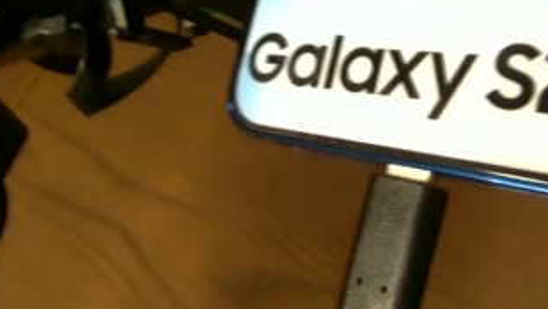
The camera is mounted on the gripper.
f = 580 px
<question>In this picture, how far from the camera is pixel (x=382, y=205)?
a. 5.8 centimetres
b. 17.5 centimetres
c. 12.1 centimetres
d. 8.4 centimetres</question>
<answer>d</answer>
<question>i need the depth for pixel (x=282, y=71)
a. 9.7 centimetres
b. 5.3 centimetres</question>
<answer>a</answer>
<question>What's the range from the camera to pixel (x=18, y=96)?
a. 79.7 centimetres
b. 513.6 centimetres
c. 276.1 centimetres
d. 148.4 centimetres</question>
<answer>a</answer>
<question>Is pixel (x=529, y=256) at less than 20 centimetres from the camera?
a. Yes
b. No</question>
<answer>b</answer>
<question>What's the z-distance of pixel (x=536, y=162) from the camera?
a. 7.0 centimetres
b. 12.2 centimetres</question>
<answer>a</answer>
<question>How far away from the viewer does pixel (x=488, y=169) sit?
a. 7.4 centimetres
b. 4.4 centimetres</question>
<answer>a</answer>
<question>Could you check if pixel (x=534, y=95) is closer to the camera than 20 centimetres?
a. Yes
b. No</question>
<answer>a</answer>
